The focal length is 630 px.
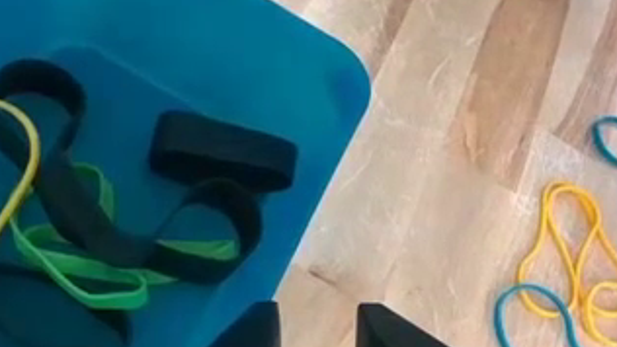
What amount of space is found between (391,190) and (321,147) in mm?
60

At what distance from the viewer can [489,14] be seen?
1.211 feet

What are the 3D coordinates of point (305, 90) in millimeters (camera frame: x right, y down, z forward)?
(-1, -30, 237)

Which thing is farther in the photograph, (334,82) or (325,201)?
(325,201)

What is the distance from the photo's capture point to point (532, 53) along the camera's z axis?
1.203 ft

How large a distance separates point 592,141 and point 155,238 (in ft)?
0.81

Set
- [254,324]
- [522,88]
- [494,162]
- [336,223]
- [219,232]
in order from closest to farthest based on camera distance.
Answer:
[254,324] → [219,232] → [336,223] → [494,162] → [522,88]

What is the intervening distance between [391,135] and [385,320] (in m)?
0.21

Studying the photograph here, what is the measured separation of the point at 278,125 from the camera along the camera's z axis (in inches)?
10.03

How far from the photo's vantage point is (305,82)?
23.5 centimetres

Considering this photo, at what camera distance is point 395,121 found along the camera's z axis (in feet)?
1.01

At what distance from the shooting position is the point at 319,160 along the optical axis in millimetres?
243

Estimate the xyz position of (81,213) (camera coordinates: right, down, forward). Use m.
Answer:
(-0.077, 0.013, 0.210)

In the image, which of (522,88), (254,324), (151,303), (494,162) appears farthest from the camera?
(522,88)

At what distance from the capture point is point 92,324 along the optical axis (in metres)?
0.21

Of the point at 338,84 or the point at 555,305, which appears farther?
the point at 555,305

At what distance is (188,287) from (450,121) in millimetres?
159

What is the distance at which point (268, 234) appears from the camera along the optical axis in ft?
0.81

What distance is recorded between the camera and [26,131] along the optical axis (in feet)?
0.71

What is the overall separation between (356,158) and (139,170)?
97mm

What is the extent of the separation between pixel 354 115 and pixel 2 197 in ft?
0.42

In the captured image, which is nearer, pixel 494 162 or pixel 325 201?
pixel 325 201

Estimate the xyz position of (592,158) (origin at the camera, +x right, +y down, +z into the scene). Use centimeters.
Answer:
(14.9, -0.7, 34.6)
